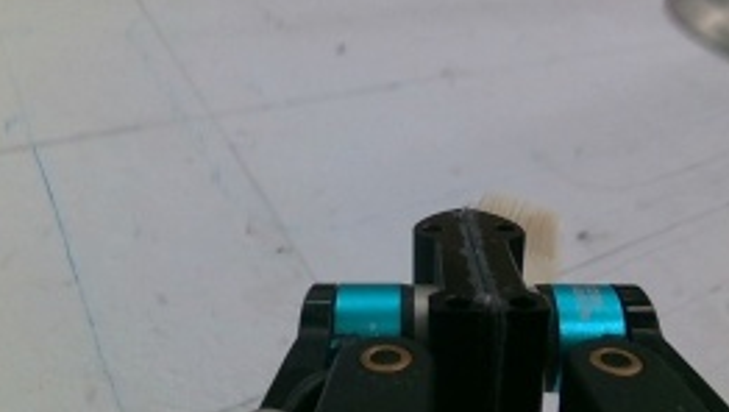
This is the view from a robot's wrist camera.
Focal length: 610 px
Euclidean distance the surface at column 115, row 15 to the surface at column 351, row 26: 118 mm
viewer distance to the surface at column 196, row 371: 166 mm
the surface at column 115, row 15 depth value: 304 mm
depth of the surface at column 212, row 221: 209 mm
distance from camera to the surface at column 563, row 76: 328 mm
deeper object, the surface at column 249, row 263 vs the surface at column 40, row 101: the surface at column 40, row 101
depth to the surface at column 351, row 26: 334 mm
